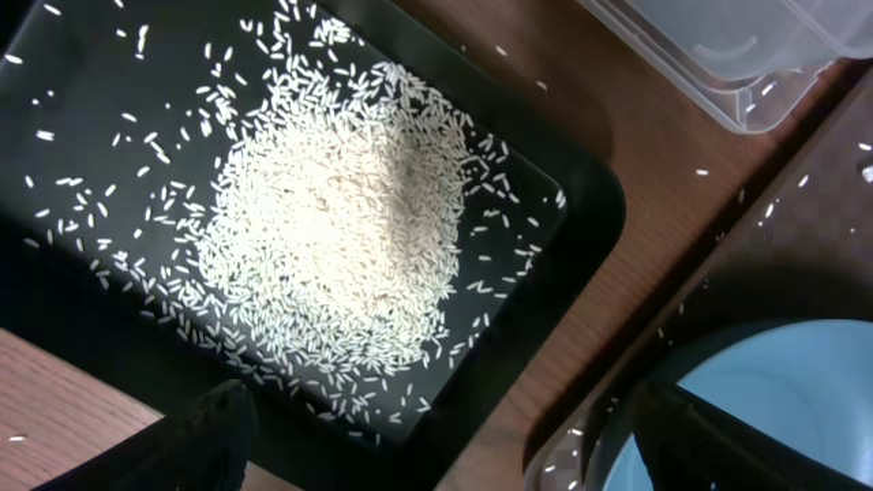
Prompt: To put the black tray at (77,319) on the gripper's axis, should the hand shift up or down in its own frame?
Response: Move down.

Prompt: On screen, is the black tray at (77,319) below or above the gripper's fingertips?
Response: In the image, the black tray at (77,319) is above the gripper's fingertips.

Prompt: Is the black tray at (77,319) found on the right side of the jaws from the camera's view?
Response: No

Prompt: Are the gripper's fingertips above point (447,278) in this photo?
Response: No.

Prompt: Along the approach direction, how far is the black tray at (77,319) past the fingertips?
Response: Estimated 88 mm.

